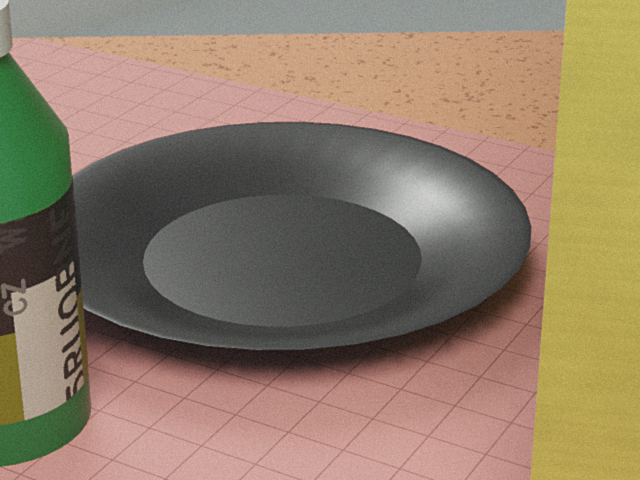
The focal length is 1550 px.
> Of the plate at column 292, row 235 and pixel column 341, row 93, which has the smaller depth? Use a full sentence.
Checking the plate at column 292, row 235 against pixel column 341, row 93, the one with less depth is the plate at column 292, row 235.
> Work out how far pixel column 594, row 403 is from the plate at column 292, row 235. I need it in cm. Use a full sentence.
Pixel column 594, row 403 and the plate at column 292, row 235 sit about 21 cm from each other.
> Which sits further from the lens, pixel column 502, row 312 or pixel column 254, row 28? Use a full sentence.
Ranking pixel column 254, row 28 and pixel column 502, row 312 by depth, the farther comes out as pixel column 254, row 28.
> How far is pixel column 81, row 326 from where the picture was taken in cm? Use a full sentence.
From the lens, pixel column 81, row 326 is about 47 cm away.
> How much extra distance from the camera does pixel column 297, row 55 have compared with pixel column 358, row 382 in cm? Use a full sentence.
Subtracting the depth of pixel column 358, row 382 from that of pixel column 297, row 55 gives 26 cm.
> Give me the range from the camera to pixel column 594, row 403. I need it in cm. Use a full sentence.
From where the picture was taken, pixel column 594, row 403 is about 39 cm away.
